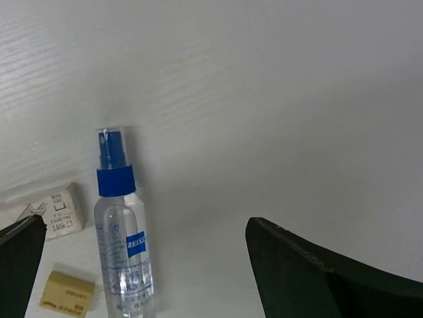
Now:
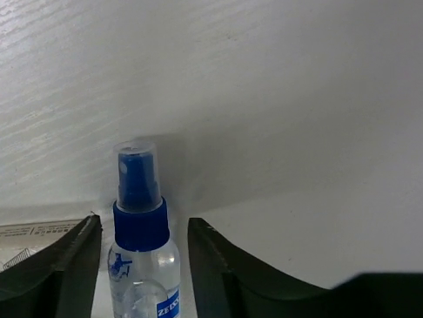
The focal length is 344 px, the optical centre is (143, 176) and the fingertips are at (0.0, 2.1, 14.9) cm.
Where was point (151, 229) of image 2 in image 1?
[122, 180]
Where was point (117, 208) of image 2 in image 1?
[99, 169]
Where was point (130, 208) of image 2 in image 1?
[108, 167]
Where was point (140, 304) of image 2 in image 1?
[116, 237]
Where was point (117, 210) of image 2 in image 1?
[99, 170]
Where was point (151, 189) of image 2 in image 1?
[121, 156]
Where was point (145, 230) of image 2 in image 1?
[119, 181]
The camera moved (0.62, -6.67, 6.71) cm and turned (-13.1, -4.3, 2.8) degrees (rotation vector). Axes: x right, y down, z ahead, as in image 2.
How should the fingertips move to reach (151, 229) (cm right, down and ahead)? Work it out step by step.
In image 1: (122, 180)
Lens distortion: small
With the camera's turn undone = (122, 180) rotated by (13.1, 4.3, -2.8) degrees = (146, 101)
Disparity in y = 101 - 229 = -128 px
Pixels from centre = 101 - 176 = -75 px
Depth = (focal length * move down - pixels from centre * move ahead) / disparity = (344 * (-6.67) - (-75) * 6.71) / (-128) = (-2294.48 - (-503.25)) / (-128) = -1791.23 / (-128) = 14.0 cm
Right of the camera = (x - centre x) * depth / focal length = (151 - 143) * 14.0 / 344 = 0.3 cm
Down from the camera = (y - centre y) * depth / focal length = (229 - 176) * 14.0 / 344 = 2.2 cm
From the fingertips = (right, down, depth) - fingertips = (0.3, 2.2, 14.0) - (0.0, 2.1, 14.9) = (0.3, 0.1, -0.9) cm
Would the fingertips close on that exact spot? yes
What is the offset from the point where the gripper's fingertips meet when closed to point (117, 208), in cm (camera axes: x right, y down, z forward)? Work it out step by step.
In image 1: (99, 169)
Lens distortion: small
With the camera's turn undone = (99, 169) rotated by (13.1, 4.3, -2.8) degrees = (122, 90)
Disparity in y = 90 - 208 = -118 px
Pixels from centre = 90 - 176 = -86 px
Depth = (focal length * move down - pixels from centre * move ahead) / disparity = (344 * (-6.67) - (-86) * 6.71) / (-118) = (-2294.48 - (-577.06)) / (-118) = -1717.42 / (-118) = 14.6 cm
Right of the camera = (x - centre x) * depth / focal length = (117 - 143) * 14.6 / 344 = -1.1 cm
Down from the camera = (y - centre y) * depth / focal length = (208 - 176) * 14.6 / 344 = 1.4 cm
From the fingertips = (right, down, depth) - fingertips = (-1.1, 1.4, 14.6) - (0.0, 2.1, 14.9) = (-1.1, -0.7, -0.3) cm
Would the fingertips close on that exact spot? yes
